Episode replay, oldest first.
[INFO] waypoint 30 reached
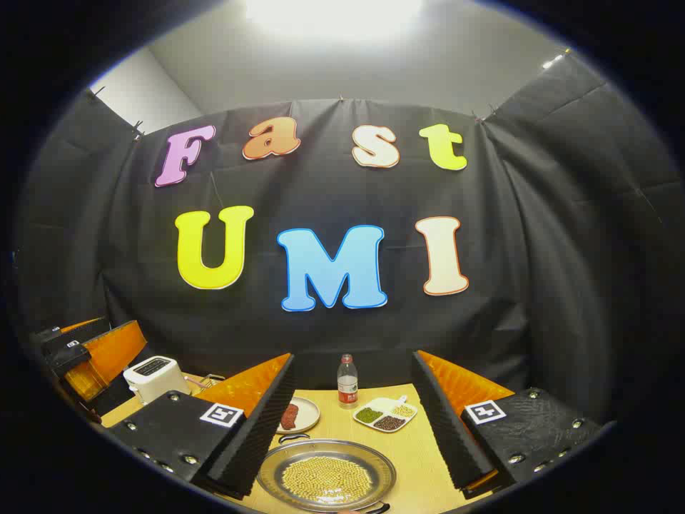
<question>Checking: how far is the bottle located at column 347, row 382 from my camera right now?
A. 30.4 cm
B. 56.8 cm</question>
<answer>B.</answer>
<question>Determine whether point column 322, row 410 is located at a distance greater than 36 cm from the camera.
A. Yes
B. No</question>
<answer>A.</answer>
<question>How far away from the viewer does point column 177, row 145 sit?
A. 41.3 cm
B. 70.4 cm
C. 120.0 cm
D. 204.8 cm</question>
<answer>B.</answer>
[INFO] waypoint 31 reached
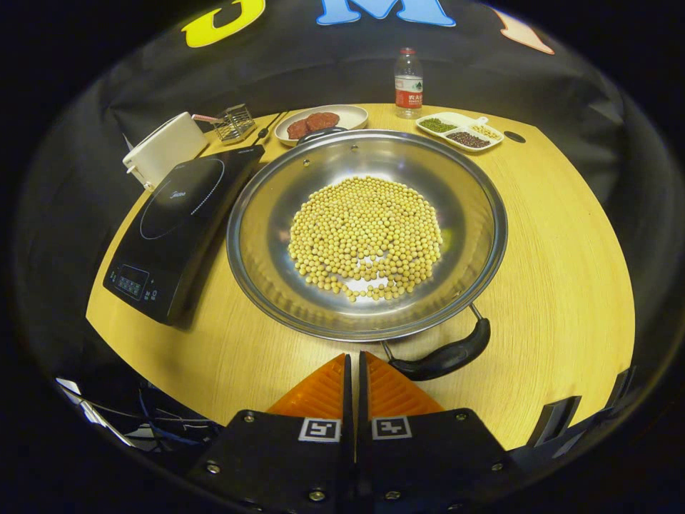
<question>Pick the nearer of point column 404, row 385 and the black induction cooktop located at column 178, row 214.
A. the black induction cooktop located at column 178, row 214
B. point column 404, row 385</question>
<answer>B.</answer>
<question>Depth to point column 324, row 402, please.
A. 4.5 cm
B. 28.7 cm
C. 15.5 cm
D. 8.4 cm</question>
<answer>D.</answer>
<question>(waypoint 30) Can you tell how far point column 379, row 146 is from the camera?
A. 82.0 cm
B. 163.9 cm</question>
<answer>A.</answer>
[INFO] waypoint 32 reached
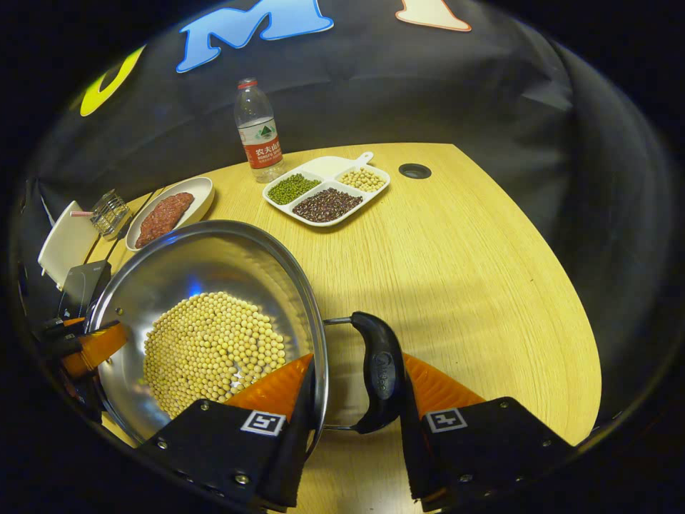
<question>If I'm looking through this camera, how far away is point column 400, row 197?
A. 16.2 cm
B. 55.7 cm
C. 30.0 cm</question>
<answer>C.</answer>
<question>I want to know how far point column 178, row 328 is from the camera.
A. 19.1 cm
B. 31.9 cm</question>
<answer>A.</answer>
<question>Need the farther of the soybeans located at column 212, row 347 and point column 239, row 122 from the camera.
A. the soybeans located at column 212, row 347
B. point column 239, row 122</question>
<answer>B.</answer>
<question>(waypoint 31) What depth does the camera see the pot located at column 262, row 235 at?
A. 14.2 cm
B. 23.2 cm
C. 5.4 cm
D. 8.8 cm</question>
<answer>B.</answer>
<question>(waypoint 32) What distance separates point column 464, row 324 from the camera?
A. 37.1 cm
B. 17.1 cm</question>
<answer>B.</answer>
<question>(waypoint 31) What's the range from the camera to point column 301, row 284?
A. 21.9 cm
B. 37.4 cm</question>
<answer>A.</answer>
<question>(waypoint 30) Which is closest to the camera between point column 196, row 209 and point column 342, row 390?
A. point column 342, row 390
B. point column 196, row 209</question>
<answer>A.</answer>
